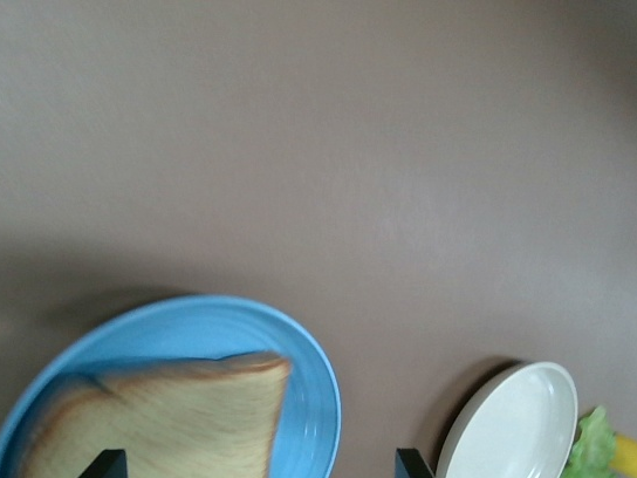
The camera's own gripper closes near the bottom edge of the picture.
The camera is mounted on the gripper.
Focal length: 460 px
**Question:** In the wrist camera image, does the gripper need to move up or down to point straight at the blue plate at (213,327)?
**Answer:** up

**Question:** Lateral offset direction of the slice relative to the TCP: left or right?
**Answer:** left

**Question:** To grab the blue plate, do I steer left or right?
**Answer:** left

